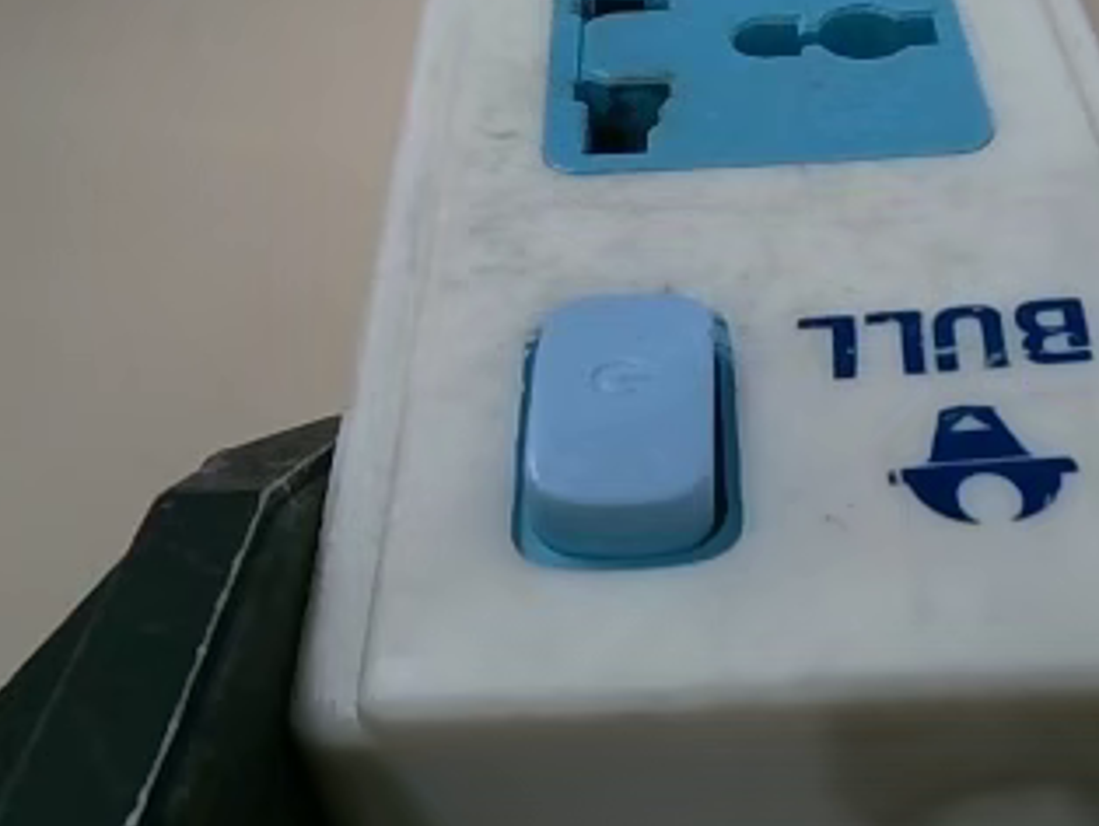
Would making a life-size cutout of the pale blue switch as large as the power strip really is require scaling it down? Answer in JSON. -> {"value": "no"}
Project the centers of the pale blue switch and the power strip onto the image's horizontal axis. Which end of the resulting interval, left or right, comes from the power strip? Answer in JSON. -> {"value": "right"}
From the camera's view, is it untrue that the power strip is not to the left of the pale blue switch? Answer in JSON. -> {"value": "no"}
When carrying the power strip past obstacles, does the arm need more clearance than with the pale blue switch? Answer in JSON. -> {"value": "yes"}
